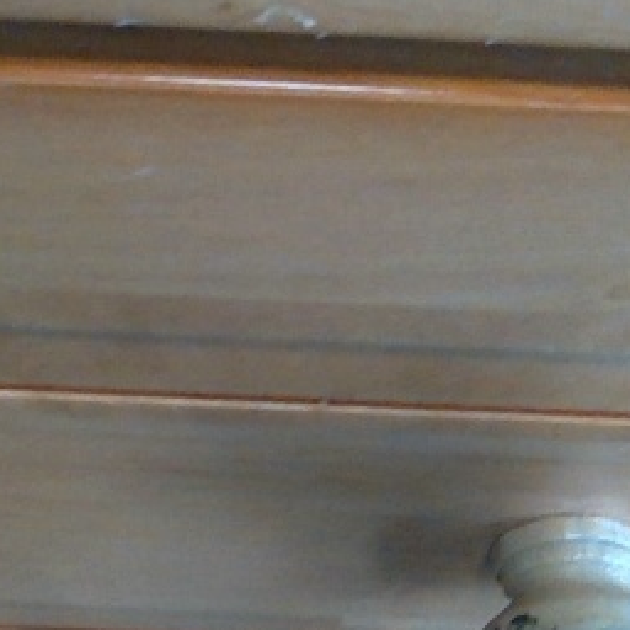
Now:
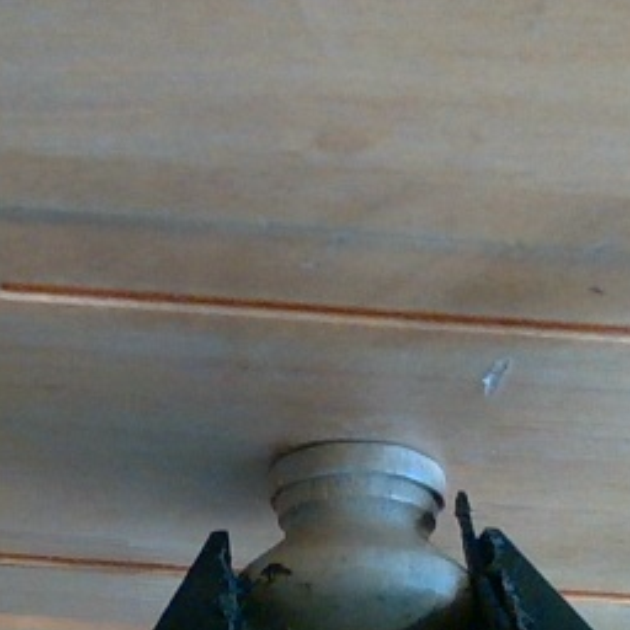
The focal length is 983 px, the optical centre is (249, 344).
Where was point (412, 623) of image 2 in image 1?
moved
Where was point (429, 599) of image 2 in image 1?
moved
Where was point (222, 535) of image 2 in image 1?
on the gripper
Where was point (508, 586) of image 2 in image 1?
on the gripper
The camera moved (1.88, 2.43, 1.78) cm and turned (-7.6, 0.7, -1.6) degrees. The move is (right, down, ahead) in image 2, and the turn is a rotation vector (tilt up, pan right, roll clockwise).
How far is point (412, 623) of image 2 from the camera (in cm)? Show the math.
In image 1: it moved, so can't triangulate
Depth by eye ≈ 8.7 cm
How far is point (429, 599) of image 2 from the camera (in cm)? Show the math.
In image 1: it moved, so can't triangulate
Depth by eye ≈ 8.7 cm
